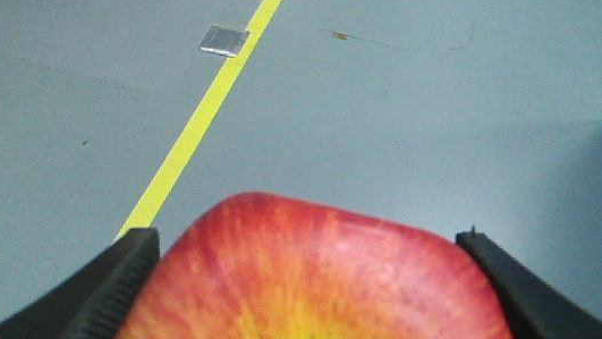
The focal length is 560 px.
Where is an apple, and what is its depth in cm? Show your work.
Pixel: (289, 310)
Edges: (133, 306), (499, 306)
Span in pixels = 499 − 133 = 366 px
Real span ≈ 6.3 cm
Distance = focal length × real span / span in pixels = 560 × 6.3 / 366 = 9.6 cm
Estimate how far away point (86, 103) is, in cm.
149.7
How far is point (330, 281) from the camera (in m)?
0.09
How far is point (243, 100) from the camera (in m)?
1.49
